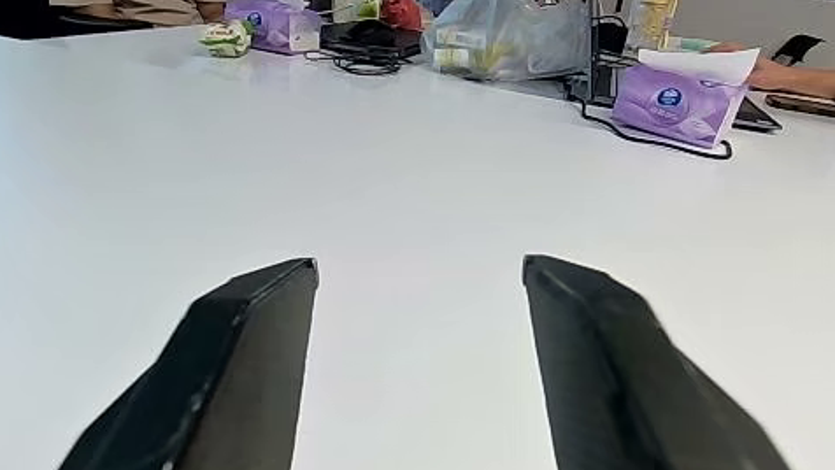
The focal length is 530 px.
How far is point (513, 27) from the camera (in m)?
0.793
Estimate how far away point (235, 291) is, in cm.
7.7
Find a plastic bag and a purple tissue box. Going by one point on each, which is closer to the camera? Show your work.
Plastic bag: pixel (493, 35), depth ~ 79.5 cm
Purple tissue box: pixel (688, 109), depth ~ 59.9 cm
Depths: 59.9 < 79.5
Answer: purple tissue box
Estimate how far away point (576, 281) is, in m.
0.081
